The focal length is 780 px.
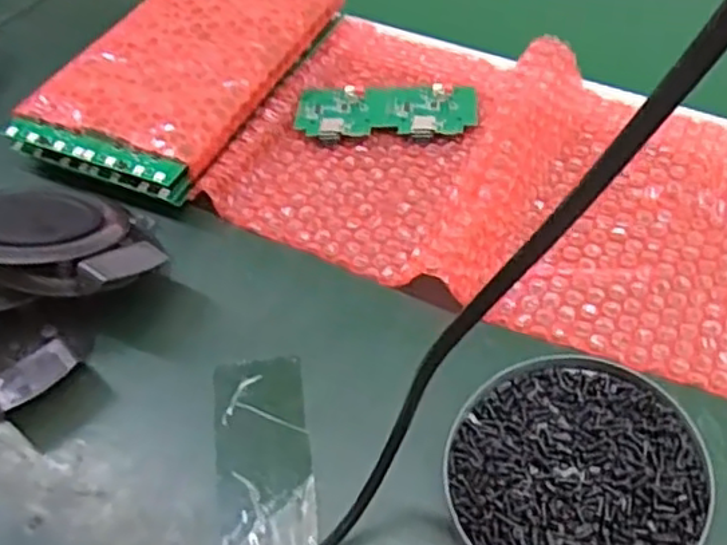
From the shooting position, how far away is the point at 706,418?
0.353 metres

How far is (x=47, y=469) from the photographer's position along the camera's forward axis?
389 mm

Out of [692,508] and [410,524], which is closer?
[692,508]

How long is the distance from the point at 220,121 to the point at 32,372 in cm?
18.3

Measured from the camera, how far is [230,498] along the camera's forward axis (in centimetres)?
36.3

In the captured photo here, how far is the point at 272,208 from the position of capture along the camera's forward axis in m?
0.470

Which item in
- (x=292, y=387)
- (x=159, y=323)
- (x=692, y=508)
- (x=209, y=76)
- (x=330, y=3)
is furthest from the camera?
(x=330, y=3)

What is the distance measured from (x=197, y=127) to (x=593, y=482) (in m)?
0.307

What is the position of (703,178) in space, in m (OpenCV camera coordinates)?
(0.202, -0.056, 0.442)

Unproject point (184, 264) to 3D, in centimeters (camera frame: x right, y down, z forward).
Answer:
(-10.2, -0.5, 46.1)

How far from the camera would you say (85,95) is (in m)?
0.502

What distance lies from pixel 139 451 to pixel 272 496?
0.072 meters

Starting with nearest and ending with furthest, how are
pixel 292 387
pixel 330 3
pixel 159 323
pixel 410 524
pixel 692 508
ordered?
pixel 692 508
pixel 410 524
pixel 292 387
pixel 159 323
pixel 330 3

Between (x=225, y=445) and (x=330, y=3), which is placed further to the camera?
(x=330, y=3)

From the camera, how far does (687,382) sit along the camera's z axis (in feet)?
1.200

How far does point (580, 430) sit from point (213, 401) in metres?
0.181

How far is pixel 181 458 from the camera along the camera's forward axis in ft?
1.252

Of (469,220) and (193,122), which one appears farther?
(193,122)

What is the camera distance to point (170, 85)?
50.7 cm

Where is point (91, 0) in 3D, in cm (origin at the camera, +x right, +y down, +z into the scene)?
(-21.1, -21.4, 63.6)

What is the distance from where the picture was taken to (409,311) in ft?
1.358

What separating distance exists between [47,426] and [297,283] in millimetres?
143

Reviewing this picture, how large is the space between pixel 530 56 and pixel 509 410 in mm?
241
